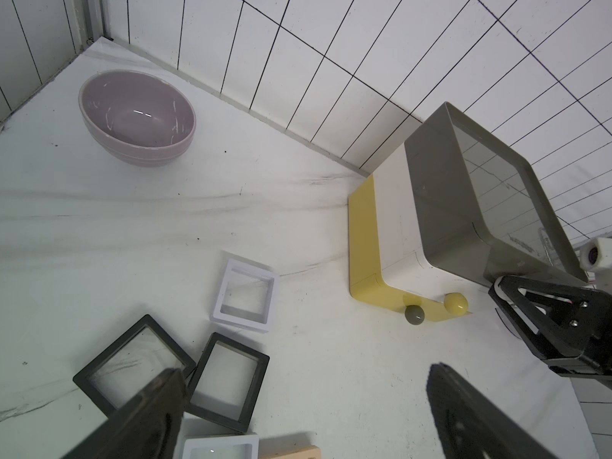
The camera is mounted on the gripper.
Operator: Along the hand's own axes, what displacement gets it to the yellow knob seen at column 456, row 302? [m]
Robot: right: 0.207 m; down: 0.144 m; forward: 0.199 m
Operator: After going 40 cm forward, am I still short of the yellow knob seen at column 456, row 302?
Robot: no
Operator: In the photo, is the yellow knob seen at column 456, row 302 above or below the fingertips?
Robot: above
